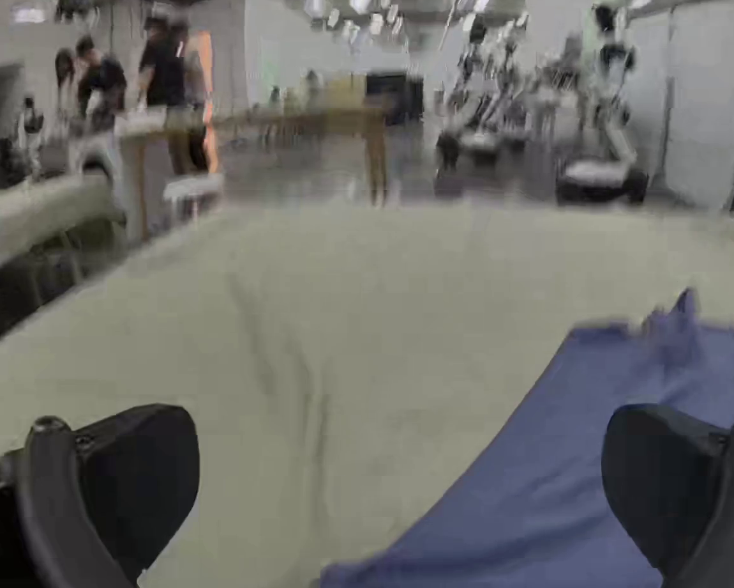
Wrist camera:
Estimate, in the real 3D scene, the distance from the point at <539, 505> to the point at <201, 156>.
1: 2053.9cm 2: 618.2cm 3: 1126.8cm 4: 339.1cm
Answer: 4
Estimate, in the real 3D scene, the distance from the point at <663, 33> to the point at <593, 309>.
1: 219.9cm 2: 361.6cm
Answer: 2
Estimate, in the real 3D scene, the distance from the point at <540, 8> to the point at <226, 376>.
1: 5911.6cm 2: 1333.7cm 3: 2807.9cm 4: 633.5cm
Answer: 4
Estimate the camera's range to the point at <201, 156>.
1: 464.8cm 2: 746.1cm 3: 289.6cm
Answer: 3
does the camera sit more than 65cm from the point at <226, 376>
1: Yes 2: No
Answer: 2
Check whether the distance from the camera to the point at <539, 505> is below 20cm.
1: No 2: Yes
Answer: 1
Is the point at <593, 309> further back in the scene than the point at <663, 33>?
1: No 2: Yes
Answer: 1
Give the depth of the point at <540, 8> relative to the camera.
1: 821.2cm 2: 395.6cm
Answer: 2
